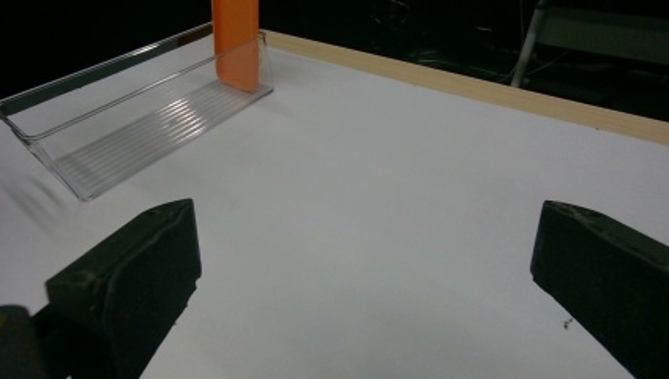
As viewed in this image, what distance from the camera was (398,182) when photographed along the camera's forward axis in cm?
30.9

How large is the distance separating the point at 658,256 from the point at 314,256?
0.693 ft

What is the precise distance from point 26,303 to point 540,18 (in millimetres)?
1729

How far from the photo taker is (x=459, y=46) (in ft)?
6.024

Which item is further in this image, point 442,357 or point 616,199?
point 616,199

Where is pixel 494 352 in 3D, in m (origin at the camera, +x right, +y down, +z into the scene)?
(0.094, 0.096, 0.199)

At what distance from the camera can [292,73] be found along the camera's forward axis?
0.480 m

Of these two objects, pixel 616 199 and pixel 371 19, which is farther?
pixel 371 19

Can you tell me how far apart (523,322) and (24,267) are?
1.184 feet

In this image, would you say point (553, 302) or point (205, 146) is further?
point (205, 146)

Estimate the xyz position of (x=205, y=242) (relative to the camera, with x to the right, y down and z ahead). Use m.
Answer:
(-0.101, 0.042, 0.272)

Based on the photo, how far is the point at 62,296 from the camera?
0.054 m

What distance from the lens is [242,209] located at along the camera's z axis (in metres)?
0.296

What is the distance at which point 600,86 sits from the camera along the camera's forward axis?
1633 mm

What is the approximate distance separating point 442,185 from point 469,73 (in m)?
1.668

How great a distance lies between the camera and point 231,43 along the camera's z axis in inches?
16.99

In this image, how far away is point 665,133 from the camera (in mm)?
371

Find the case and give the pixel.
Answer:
(235, 43)
